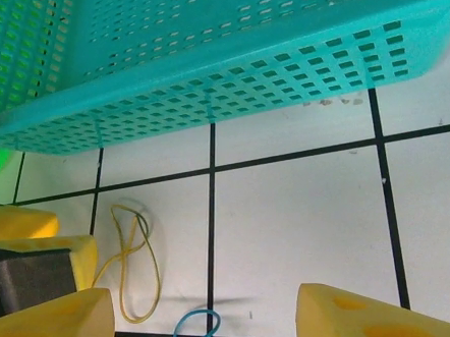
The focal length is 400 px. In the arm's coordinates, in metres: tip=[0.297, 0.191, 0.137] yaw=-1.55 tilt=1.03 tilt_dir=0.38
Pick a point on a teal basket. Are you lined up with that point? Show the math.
Teal basket: pixel (96, 29)
Spot straight below the gripper: (339, 333)
Offset right in the image ≈ -0.171 m
Offset up in the image ≈ 0.266 m
Image right, in the arm's axes = (cos(yaw), sin(yaw)) = (cos(-1.55), sin(-1.55)) = (0.021, -1.000)
Image up, in the arm's axes = (-sin(yaw), cos(yaw)) = (1.000, 0.021)
Move = offset right * image right + offset up * image up = -0.171 * (0.021, -1.000) + 0.266 * (1.000, 0.021) = (0.262, 0.177) m
New position = tip + move = (0.297, 0.191) + (0.262, 0.177) = (0.559, 0.368) m
Distance to move = sqrt(0.262^2 + 0.177^2) = 0.316 m
Lined up (within 0.02 m)? 0.316 >= 0.02, so no
